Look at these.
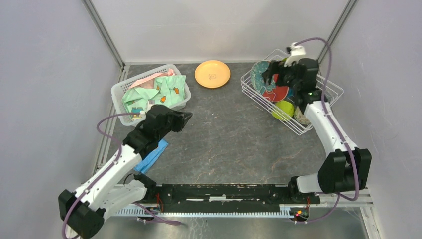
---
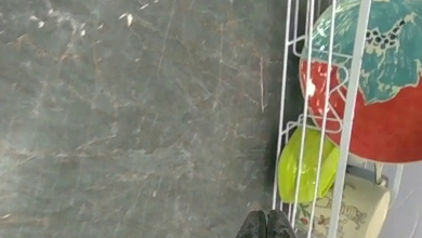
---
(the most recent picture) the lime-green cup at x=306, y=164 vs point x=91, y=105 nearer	Point x=91, y=105
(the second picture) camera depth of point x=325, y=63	54.4 cm
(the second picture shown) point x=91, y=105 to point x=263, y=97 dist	25.0 cm
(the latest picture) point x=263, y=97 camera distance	55.4 cm
